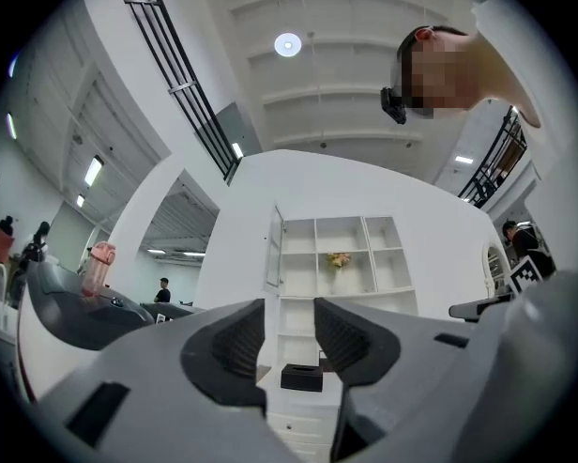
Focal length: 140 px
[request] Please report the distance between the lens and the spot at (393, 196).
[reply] ~4.7 feet
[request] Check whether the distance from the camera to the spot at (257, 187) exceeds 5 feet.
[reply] yes
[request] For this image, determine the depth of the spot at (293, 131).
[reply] ~13.5 feet
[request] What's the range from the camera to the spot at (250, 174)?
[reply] ~7.2 feet
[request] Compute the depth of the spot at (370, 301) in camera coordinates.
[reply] ~3.2 feet
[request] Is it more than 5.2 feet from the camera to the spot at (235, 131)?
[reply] yes
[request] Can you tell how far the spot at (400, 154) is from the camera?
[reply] ~13.2 feet
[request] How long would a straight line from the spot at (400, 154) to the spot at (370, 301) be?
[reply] ~18.7 feet
